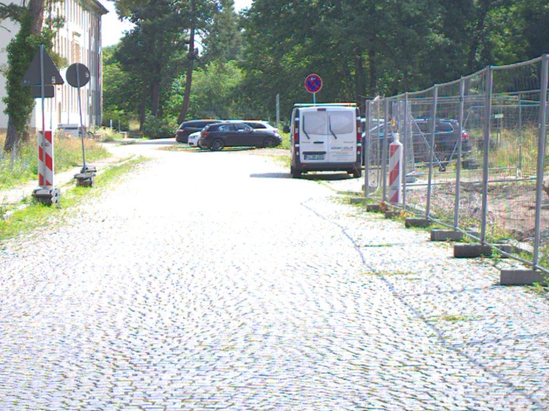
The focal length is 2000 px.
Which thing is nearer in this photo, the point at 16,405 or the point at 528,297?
the point at 16,405

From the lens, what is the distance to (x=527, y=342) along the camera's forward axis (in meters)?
13.3

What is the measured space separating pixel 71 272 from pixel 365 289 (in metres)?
3.57

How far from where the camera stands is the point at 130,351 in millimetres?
12748

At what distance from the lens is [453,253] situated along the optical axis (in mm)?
21640

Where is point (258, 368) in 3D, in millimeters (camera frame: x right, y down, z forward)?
(-95, 962, 11995)

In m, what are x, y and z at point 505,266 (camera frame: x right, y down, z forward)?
(2.23, 0.58, 19.52)

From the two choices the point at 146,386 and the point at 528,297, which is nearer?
the point at 146,386

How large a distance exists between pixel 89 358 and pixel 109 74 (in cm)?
3599

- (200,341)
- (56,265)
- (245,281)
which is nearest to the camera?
(200,341)

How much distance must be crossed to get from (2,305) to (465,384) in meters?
5.82

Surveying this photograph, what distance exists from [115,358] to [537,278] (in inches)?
240

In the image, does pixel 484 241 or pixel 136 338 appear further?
pixel 484 241

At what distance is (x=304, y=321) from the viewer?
14555mm

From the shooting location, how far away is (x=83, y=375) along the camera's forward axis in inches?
457

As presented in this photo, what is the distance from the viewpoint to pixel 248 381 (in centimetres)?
1136

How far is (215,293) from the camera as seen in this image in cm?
1673

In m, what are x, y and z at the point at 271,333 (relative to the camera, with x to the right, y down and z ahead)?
(-0.02, 0.88, 13.81)

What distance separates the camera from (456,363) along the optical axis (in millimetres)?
12137

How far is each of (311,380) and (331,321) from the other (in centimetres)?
312

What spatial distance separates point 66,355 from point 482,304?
173 inches

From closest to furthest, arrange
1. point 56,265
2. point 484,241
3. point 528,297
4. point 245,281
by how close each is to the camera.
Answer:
point 528,297, point 245,281, point 56,265, point 484,241

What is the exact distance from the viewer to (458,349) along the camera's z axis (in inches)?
510
